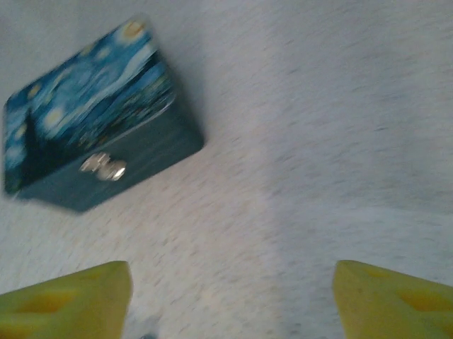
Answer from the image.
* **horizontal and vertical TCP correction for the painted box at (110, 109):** left 0.099 m, up 0.018 m
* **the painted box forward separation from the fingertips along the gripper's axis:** 0.161 m
